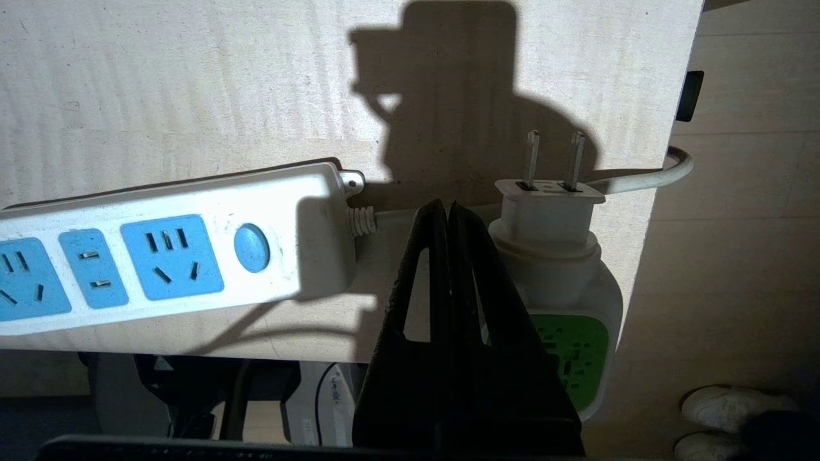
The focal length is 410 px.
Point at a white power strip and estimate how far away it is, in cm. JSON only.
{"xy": [234, 241], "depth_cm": 17.0}
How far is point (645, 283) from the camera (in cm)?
103.4
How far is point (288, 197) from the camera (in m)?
0.17
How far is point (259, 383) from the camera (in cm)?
102.9
